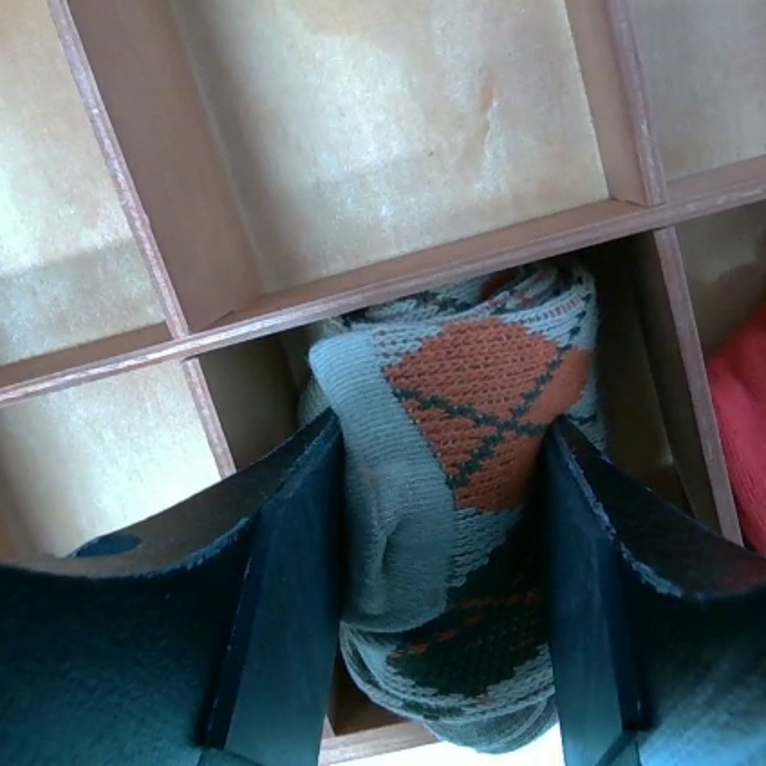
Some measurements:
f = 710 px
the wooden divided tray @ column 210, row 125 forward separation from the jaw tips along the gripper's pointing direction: 5 cm.
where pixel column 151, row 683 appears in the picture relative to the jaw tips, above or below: Below.
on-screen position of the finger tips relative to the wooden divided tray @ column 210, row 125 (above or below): Below.
